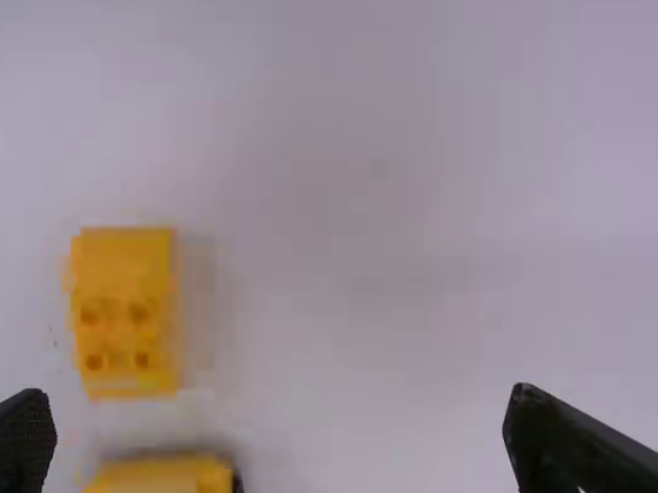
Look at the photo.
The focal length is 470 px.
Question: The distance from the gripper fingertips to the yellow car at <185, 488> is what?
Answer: Around 0.085 m

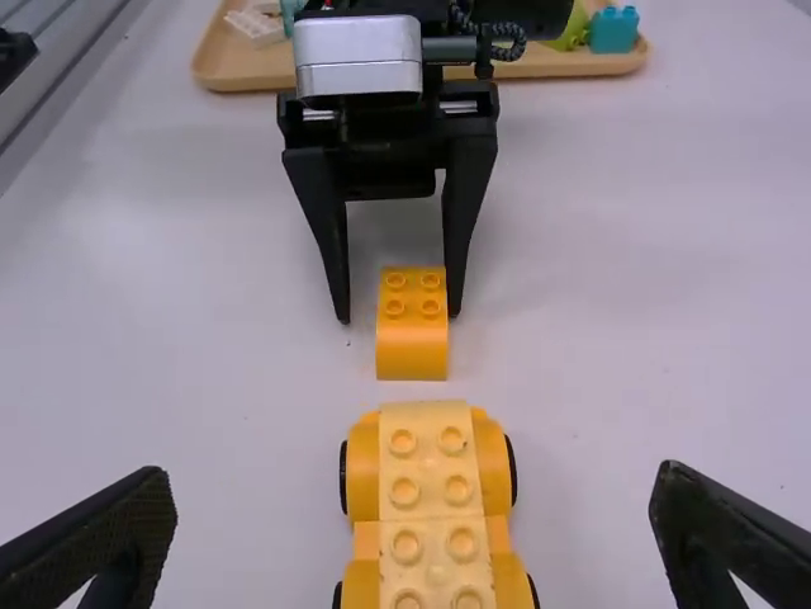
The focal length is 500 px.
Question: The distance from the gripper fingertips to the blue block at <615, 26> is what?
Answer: Around 0.444 m

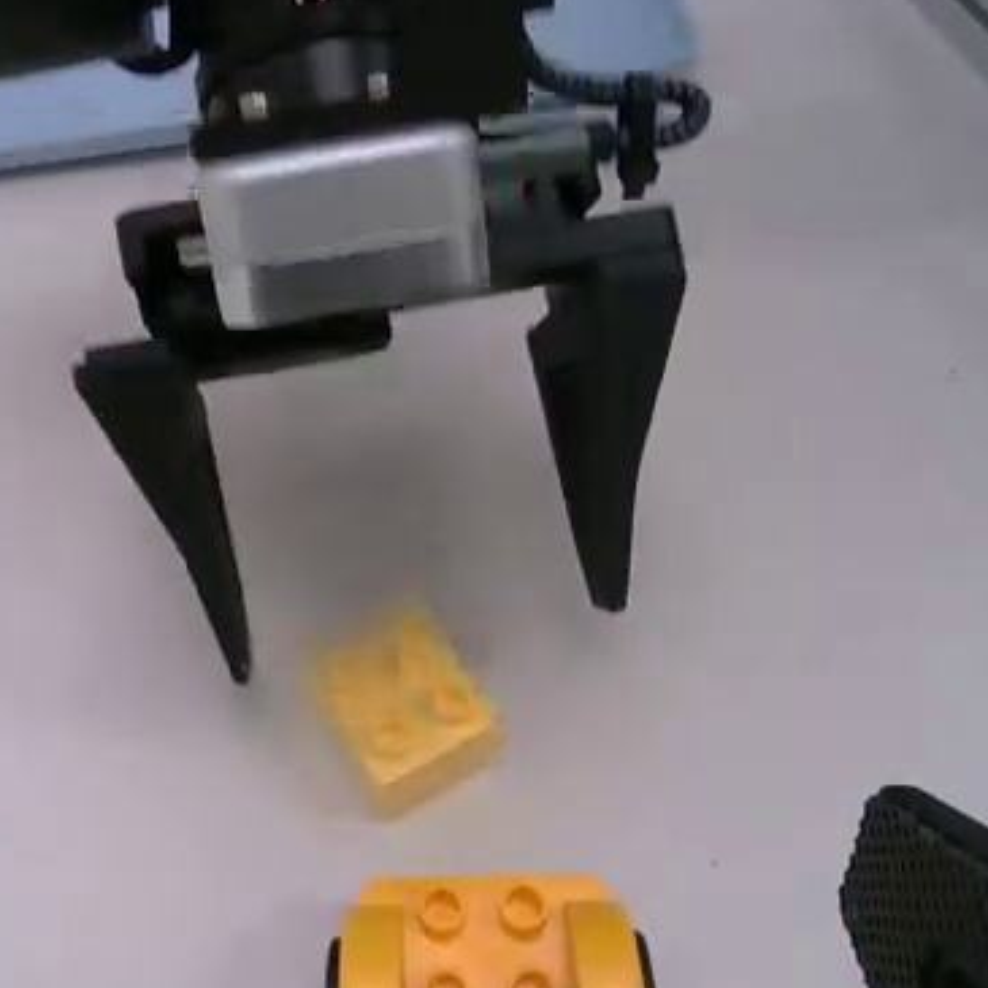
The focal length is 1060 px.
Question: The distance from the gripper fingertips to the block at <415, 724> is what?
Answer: Around 0.152 m

